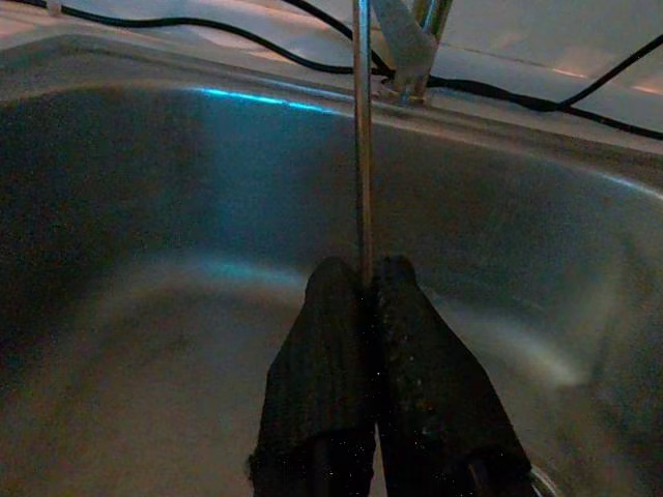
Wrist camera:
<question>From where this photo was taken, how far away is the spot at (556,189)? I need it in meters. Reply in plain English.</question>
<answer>In camera coordinates, the spot at (556,189) has a depth of 0.298 meters.</answer>
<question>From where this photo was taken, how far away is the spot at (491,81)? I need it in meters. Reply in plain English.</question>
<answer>In camera coordinates, the spot at (491,81) has a depth of 0.354 meters.</answer>
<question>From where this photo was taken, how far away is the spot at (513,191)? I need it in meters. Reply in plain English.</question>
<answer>In camera coordinates, the spot at (513,191) has a depth of 0.303 meters.</answer>
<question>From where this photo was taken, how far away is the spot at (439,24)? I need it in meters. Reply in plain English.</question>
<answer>In camera coordinates, the spot at (439,24) has a depth of 0.296 meters.</answer>
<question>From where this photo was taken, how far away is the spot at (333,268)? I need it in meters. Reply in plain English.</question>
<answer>In camera coordinates, the spot at (333,268) has a depth of 0.089 meters.</answer>
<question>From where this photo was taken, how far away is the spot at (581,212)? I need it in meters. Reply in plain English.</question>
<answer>In camera coordinates, the spot at (581,212) has a depth of 0.299 meters.</answer>
